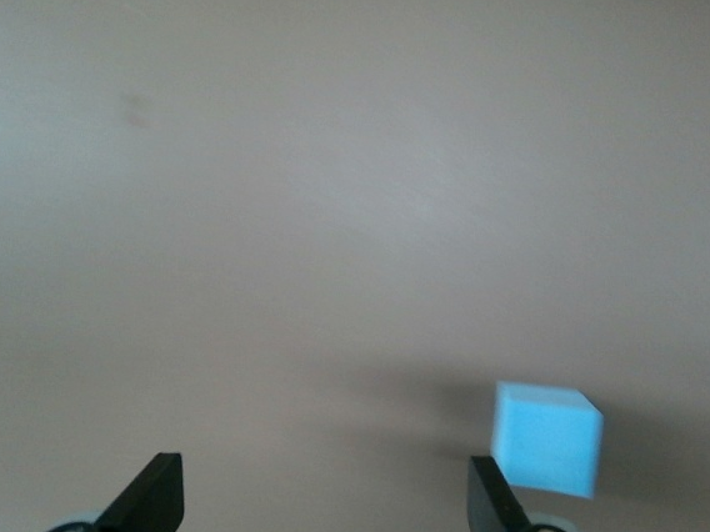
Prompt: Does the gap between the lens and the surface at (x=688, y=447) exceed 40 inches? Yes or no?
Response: No.

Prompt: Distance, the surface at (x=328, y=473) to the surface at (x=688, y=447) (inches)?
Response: 11.2

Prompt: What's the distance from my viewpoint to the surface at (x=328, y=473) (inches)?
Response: 16.4

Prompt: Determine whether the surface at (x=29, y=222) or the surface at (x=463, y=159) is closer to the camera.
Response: surface at (x=463, y=159)

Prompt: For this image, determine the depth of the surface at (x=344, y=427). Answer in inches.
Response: 16.3

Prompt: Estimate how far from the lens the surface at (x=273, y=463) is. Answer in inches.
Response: 16.9

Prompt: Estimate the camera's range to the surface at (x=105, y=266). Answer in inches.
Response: 18.0

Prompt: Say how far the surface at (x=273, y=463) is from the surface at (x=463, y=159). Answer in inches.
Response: 12.2

